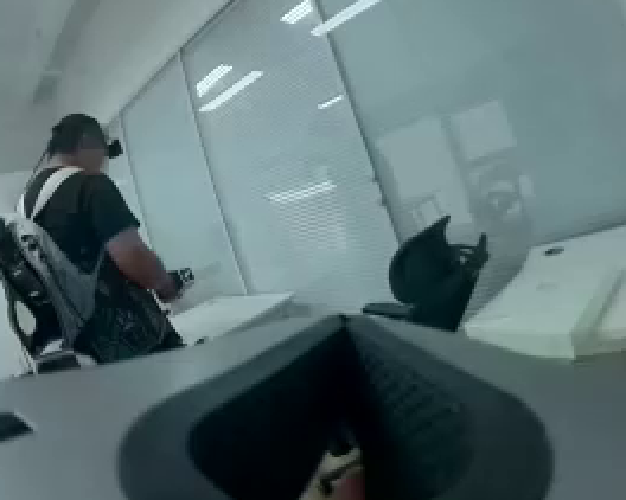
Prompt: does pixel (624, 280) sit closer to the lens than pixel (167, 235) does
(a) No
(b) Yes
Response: b

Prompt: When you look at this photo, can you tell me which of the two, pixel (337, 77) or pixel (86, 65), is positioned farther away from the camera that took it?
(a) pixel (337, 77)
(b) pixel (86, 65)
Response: b

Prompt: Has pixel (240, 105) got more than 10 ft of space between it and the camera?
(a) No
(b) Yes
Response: a

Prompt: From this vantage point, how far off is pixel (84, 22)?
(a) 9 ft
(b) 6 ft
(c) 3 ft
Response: a

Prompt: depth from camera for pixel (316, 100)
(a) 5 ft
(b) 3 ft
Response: a

